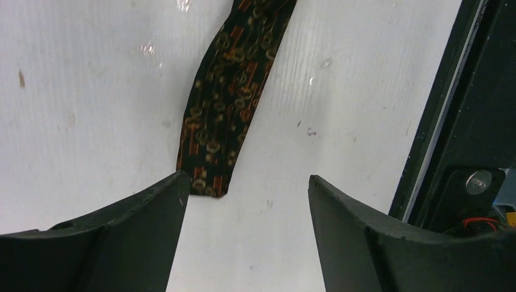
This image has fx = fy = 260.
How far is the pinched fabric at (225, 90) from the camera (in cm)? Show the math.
Real size ≈ 5.5 cm
Edges: (195, 79), (258, 102)
Apparent size = sqrt((258 - 195)^2 + (102 - 79)^2) = 67 px
Distance = focal length * real size / apparent size = 260 * 5.5 / 67 = 21.3 cm
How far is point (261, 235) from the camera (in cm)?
28.3
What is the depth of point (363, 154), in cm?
26.1
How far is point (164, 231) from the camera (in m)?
0.113
